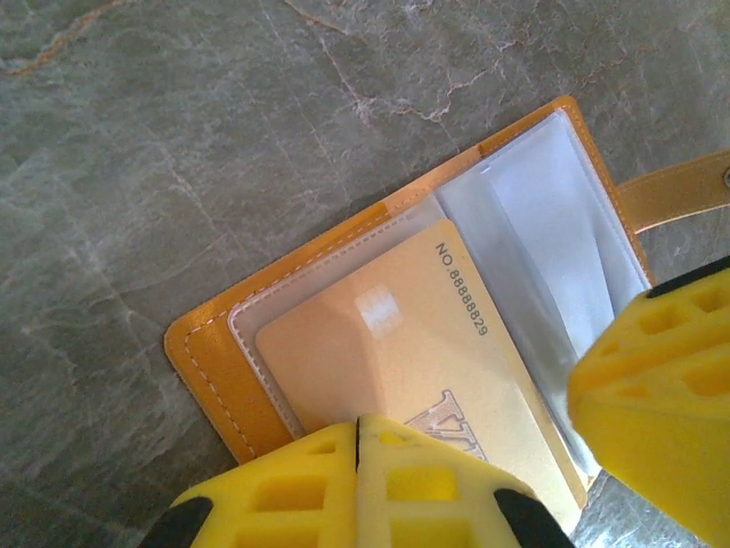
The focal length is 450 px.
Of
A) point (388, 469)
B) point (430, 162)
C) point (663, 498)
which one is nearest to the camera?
point (388, 469)

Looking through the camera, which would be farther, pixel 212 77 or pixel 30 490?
pixel 212 77

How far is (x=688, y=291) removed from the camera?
0.11m

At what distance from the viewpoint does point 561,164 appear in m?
0.15

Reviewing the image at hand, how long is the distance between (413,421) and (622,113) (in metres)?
0.17

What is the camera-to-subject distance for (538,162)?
147 millimetres

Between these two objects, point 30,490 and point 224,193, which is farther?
point 224,193

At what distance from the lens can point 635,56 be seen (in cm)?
20.8

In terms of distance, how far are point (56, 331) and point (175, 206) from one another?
0.098ft

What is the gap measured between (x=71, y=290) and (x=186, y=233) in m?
0.02

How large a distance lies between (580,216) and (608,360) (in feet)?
0.21

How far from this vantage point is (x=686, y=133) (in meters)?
0.23

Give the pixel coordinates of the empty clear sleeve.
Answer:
(548, 228)

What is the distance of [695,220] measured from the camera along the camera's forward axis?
0.730ft

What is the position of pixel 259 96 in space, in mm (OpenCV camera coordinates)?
(-22, -40, 99)

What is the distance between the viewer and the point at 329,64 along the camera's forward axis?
111mm

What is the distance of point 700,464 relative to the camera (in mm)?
83

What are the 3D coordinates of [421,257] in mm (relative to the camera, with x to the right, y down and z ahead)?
(14, -4, 104)

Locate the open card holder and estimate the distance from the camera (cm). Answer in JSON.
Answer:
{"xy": [211, 371], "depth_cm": 8.5}

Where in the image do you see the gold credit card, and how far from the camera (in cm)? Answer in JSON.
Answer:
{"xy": [388, 354], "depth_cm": 9.9}
